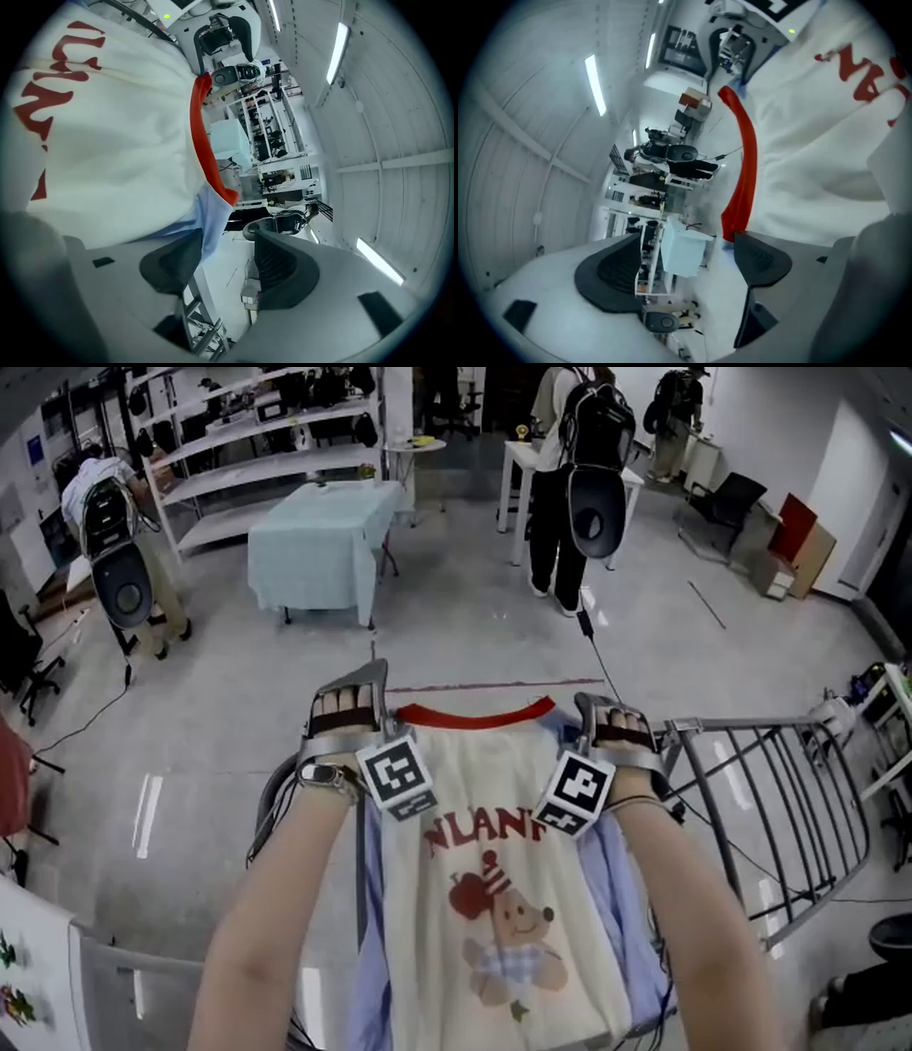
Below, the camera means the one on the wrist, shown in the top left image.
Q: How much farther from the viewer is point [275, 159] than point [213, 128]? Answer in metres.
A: 0.73 m
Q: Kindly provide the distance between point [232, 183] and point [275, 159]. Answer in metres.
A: 1.20 m
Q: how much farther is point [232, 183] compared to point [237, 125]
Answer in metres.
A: 1.18 m
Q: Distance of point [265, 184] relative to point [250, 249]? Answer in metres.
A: 2.67 m
